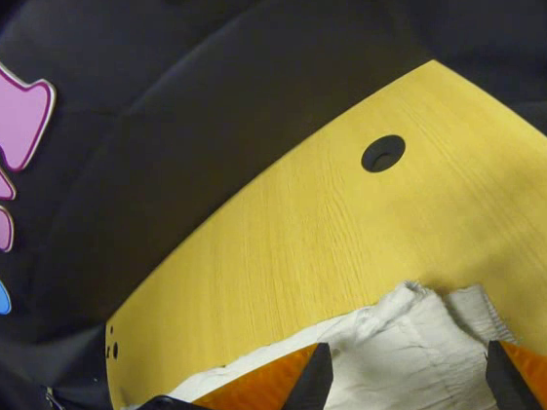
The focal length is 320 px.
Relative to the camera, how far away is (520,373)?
0.07 m

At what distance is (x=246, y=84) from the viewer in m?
0.35

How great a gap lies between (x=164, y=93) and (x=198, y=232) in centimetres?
28.6

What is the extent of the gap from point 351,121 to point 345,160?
75 mm

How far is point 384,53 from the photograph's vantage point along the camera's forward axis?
331mm

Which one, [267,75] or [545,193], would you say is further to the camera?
[267,75]

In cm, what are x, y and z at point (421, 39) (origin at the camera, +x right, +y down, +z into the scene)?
(16.3, -24.4, 31.3)

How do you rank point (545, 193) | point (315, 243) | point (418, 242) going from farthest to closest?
point (315, 243), point (418, 242), point (545, 193)

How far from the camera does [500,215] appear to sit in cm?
19.1

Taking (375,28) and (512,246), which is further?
(375,28)

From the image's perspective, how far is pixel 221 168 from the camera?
1.494 feet

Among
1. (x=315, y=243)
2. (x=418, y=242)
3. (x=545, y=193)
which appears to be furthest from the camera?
(x=315, y=243)

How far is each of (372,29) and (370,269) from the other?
305 mm

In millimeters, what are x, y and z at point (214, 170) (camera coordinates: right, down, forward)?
(-90, -55, 455)

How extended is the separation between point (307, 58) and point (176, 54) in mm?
155

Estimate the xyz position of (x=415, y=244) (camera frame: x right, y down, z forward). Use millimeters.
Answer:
(118, 39, 240)

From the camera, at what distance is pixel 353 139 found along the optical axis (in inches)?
14.06

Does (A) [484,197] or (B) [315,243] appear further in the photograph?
(B) [315,243]

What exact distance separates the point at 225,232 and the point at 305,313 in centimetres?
22.3

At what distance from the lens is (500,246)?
18.2 cm

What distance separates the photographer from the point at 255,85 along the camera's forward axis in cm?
35.5

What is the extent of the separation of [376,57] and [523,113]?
11.22 inches

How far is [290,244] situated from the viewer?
0.36 m
